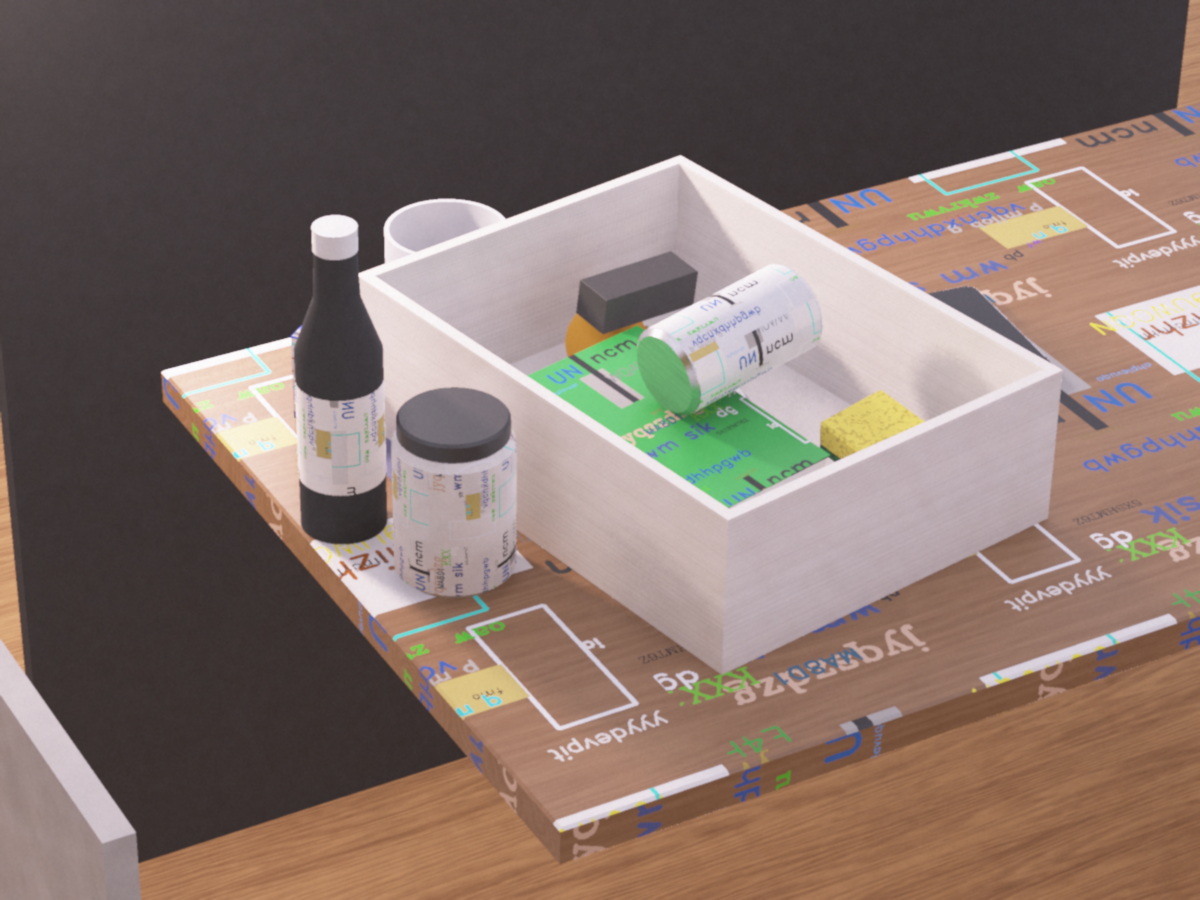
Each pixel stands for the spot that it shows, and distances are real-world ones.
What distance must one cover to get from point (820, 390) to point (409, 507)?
39.6 centimetres

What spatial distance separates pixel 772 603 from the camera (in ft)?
7.199

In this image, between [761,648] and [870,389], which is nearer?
[761,648]

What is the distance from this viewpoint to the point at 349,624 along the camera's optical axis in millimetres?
3173

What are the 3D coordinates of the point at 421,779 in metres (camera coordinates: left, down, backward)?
(0.174, 0.321, -3.300)

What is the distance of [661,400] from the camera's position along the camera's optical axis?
7.705 feet

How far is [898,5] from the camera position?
314.5cm

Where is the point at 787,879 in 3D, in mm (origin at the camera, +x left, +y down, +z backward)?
(-176, 403, -3178)

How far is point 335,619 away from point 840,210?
2.320 ft

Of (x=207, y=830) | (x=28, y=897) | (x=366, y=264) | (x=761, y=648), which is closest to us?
(x=28, y=897)

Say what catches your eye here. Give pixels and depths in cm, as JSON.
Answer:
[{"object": "bottle", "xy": [340, 397], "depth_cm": 225.3}, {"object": "block", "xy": [636, 292], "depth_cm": 243.3}]

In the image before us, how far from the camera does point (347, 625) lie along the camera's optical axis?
3173 millimetres

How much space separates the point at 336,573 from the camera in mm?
2290

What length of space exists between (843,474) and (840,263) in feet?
0.939

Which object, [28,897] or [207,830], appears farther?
[207,830]

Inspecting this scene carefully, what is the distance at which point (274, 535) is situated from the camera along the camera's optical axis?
307.8 centimetres

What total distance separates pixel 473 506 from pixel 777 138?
1.016m

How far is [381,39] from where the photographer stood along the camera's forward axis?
2.878 meters
